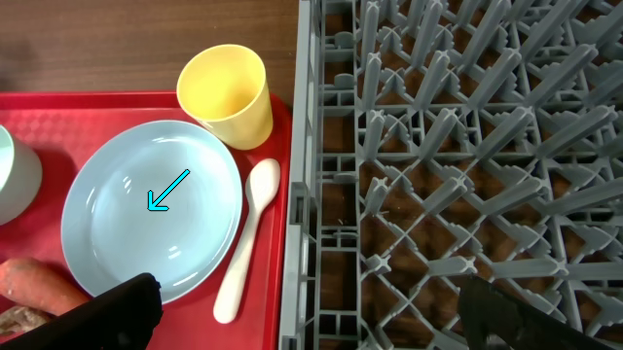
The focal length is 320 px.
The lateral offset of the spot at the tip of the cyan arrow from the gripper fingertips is sixteen centimetres left.
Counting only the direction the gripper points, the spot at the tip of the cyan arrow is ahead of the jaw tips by twenty-one centimetres.
